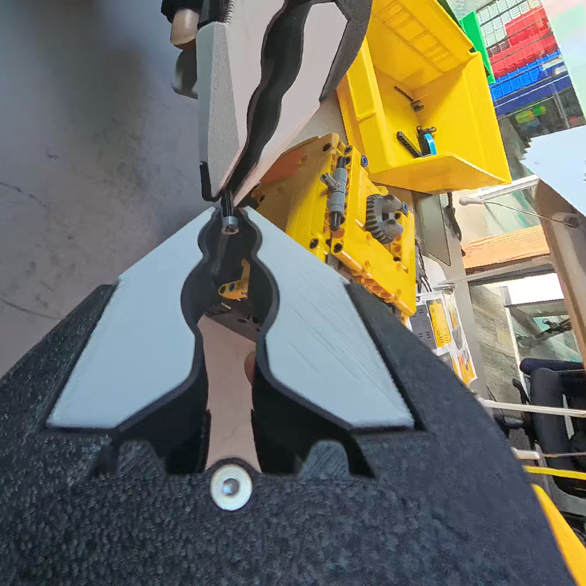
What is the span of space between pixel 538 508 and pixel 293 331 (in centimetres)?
4.6

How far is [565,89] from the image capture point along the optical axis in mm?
4075

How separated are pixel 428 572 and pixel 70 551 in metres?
0.043

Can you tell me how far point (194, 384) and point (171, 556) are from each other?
0.028m

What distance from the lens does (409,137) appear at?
22.97 inches

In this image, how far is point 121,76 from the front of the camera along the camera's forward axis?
208 millimetres

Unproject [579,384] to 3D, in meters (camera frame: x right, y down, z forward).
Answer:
(1.465, 0.447, 2.306)

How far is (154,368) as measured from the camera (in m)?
0.072

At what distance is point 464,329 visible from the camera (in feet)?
2.001

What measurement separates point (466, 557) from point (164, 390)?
0.049m

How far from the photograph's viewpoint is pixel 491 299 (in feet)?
11.443

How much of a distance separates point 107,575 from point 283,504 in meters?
0.023

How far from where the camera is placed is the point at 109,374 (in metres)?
0.069

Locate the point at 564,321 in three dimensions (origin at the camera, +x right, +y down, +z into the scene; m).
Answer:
(2.249, 0.191, 3.648)

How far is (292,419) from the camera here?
0.245 ft

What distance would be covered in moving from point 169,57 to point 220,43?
0.535 ft

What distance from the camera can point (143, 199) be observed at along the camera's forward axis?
0.209 metres

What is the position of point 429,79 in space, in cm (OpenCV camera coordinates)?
(21.7, -35.5, 61.2)
